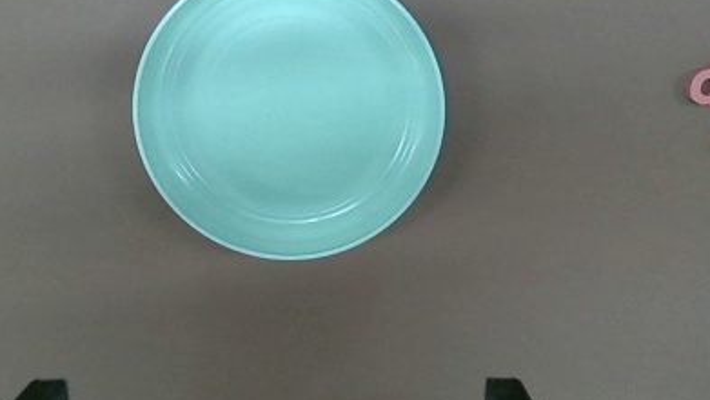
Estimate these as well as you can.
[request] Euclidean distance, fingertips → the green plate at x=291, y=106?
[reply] Roughly 31.1cm
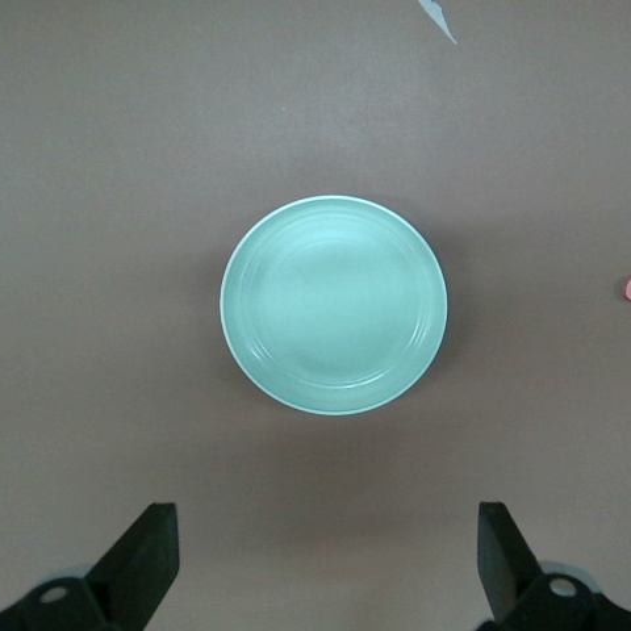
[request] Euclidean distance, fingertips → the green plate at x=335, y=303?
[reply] Roughly 30.9cm
